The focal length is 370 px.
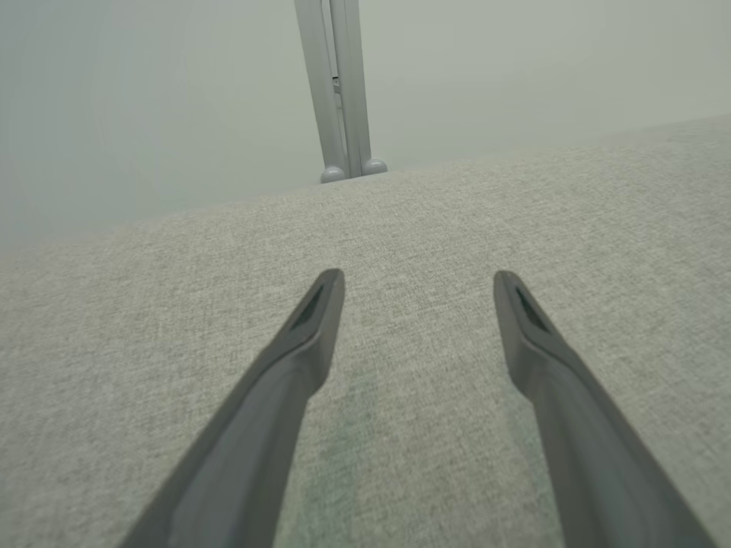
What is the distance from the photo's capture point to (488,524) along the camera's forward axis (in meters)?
0.09

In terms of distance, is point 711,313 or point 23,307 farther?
point 23,307

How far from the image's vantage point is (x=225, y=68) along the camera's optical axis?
0.48m

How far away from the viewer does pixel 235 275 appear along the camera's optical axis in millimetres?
174

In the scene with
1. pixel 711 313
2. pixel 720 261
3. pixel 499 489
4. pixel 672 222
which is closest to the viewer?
pixel 499 489

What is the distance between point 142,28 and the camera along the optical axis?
435 millimetres

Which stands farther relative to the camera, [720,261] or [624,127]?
[624,127]

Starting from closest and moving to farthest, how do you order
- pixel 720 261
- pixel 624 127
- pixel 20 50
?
pixel 720 261 → pixel 20 50 → pixel 624 127

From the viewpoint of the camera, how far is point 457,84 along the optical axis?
560 millimetres

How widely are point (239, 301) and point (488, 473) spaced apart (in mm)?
112

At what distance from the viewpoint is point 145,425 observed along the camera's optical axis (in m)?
0.12

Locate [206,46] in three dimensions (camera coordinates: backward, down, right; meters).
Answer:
(-0.460, -0.279, -0.193)

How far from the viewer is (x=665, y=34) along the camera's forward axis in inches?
23.36

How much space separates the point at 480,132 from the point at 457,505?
632 millimetres

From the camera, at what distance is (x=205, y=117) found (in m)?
0.51

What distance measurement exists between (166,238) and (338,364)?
0.472 feet

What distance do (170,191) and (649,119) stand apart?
899 mm

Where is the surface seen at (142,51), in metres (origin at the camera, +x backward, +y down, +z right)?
(-0.447, -0.263, -0.263)

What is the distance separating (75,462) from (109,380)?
0.093 feet

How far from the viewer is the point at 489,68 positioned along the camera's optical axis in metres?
0.56

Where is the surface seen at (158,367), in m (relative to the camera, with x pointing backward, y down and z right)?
(-0.136, 0.032, -0.071)

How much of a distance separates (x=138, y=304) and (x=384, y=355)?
11.0cm

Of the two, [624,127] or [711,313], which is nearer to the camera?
[711,313]
